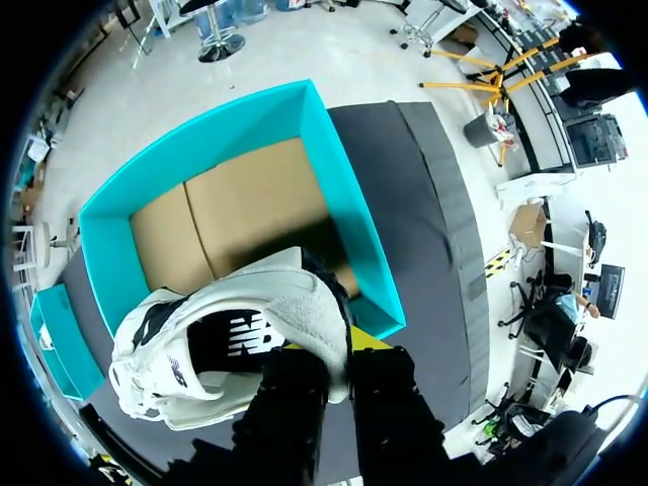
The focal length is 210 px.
Where along the depth axis is pixel column 450, row 194, counting from the camera? In m, please. 0.387 m.
Pixel column 470, row 119 — depth? In m, please. 1.313 m.
Depth reading at pixel column 167, row 239? In m, please. 0.267 m.
quick q: pixel column 478, row 270 farther from cam than pixel column 520, row 254? Answer yes or no. No.
I'd like the distance from the camera to pixel column 512, row 299. In m, please. 1.519 m.
